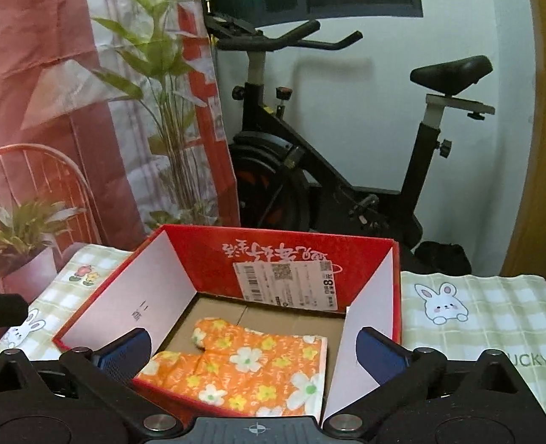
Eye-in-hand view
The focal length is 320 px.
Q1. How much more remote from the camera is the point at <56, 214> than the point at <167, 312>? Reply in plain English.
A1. Along the depth axis, the point at <56, 214> lies beyond the point at <167, 312> by 187 millimeters.

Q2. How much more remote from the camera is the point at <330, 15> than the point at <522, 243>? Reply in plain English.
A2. Along the depth axis, the point at <330, 15> lies beyond the point at <522, 243> by 606 millimeters.

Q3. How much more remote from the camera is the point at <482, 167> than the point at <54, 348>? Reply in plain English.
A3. Along the depth axis, the point at <482, 167> lies beyond the point at <54, 348> by 596 millimeters.

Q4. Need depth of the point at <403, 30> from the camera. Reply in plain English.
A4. The depth of the point at <403, 30> is 913 millimeters.

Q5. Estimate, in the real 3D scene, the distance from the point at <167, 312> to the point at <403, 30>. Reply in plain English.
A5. The point at <167, 312> and the point at <403, 30> are 1148 millimeters apart.

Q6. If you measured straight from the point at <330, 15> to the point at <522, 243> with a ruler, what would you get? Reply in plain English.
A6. From the point at <330, 15> to the point at <522, 243> it is 1106 millimeters.

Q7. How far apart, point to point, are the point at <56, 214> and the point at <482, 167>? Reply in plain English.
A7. The point at <482, 167> lies at a distance from the point at <56, 214> of about 1334 millimeters.

